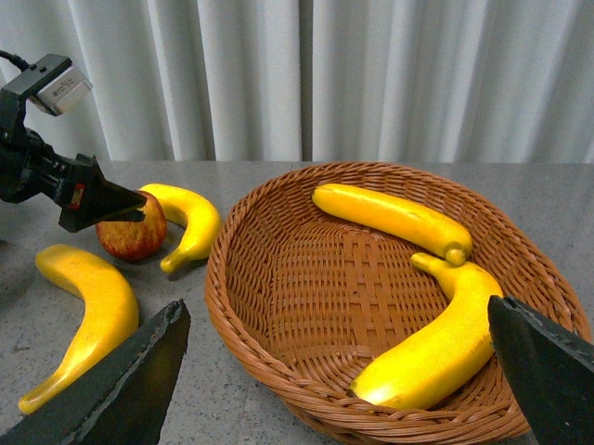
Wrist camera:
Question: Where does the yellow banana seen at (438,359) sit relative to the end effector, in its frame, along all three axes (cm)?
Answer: right 7.6 / down 10.9 / forward 7.6

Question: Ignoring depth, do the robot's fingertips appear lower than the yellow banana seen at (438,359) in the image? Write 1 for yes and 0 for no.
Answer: 0

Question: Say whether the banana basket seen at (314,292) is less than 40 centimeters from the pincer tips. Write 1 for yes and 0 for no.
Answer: 1

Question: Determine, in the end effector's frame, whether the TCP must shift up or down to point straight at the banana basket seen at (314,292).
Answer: down

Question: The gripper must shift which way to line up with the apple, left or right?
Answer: left

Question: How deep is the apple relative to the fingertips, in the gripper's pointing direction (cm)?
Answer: 23.6

